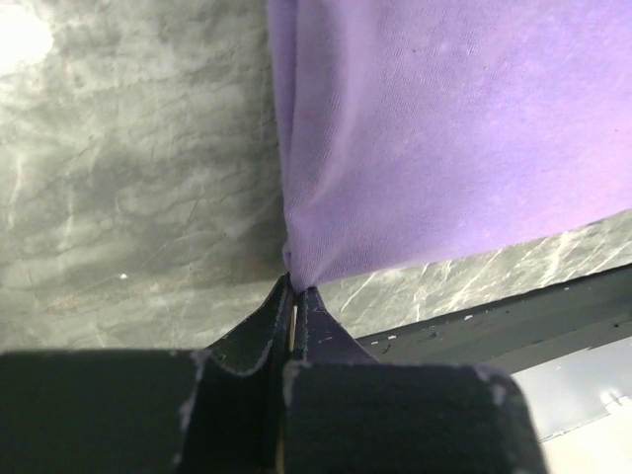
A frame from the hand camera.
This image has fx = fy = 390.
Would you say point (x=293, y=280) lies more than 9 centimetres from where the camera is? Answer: Yes.
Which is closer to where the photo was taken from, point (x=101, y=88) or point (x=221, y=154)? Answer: Point (x=101, y=88).
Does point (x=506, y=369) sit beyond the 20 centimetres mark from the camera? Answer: Yes.
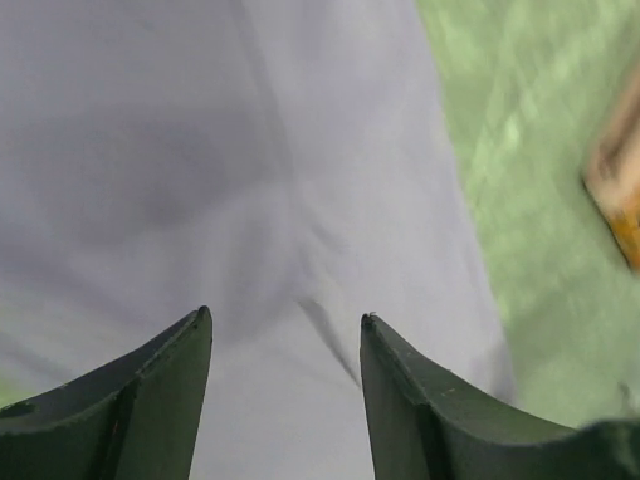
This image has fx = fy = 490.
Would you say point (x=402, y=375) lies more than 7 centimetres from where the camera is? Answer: Yes.
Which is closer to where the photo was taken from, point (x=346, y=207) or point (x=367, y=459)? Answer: Point (x=346, y=207).
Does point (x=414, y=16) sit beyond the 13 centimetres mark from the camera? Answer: Yes.
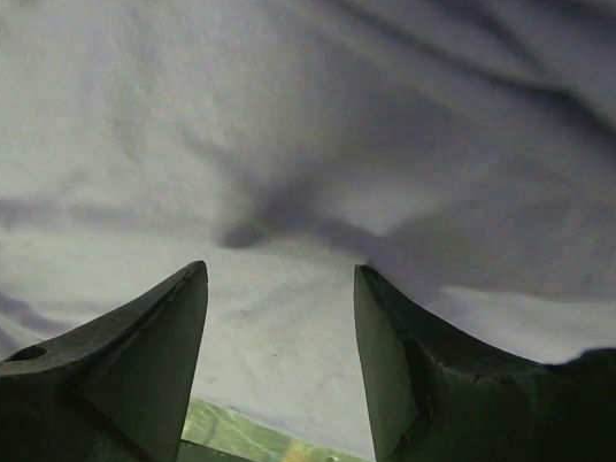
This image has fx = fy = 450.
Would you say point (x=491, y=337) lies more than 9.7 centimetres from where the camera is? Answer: Yes.
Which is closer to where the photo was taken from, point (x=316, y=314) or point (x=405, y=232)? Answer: Point (x=405, y=232).
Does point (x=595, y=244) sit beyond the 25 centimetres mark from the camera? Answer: No.
